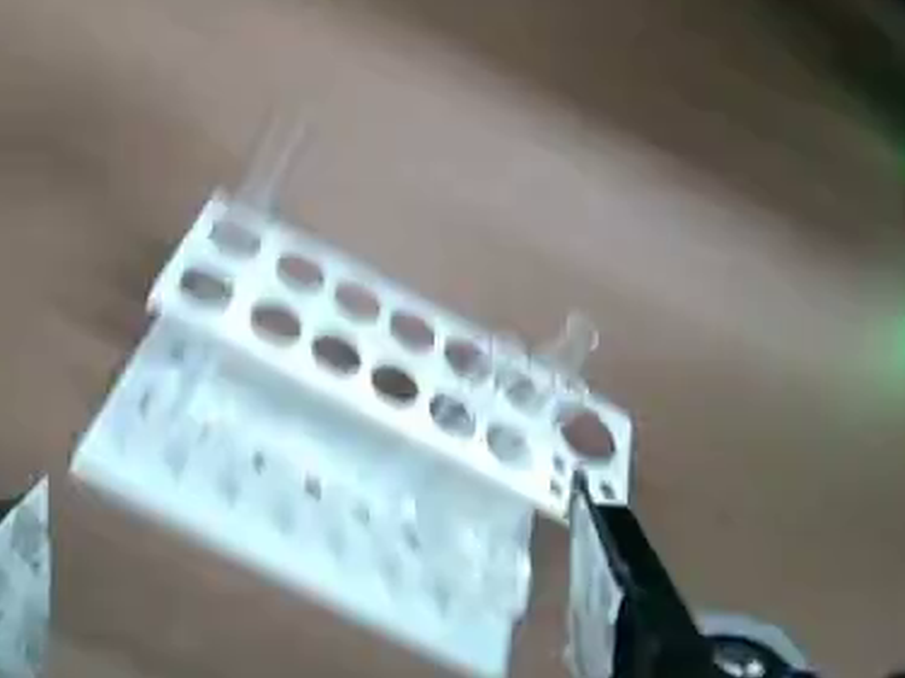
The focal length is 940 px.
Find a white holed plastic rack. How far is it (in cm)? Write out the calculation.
Pixel: (327, 428)
Edges: (150, 333), (532, 519)
Apparent size = sqrt((532 - 150)^2 + (519 - 333)^2) = 425 px
Real size: about 22.0 cm
Distance from the camera = focal length * real size / apparent size = 940 * 22.0 / 425 = 48.7 cm
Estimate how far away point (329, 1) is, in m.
0.76
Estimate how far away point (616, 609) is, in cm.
11.4
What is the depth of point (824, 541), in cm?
57.9
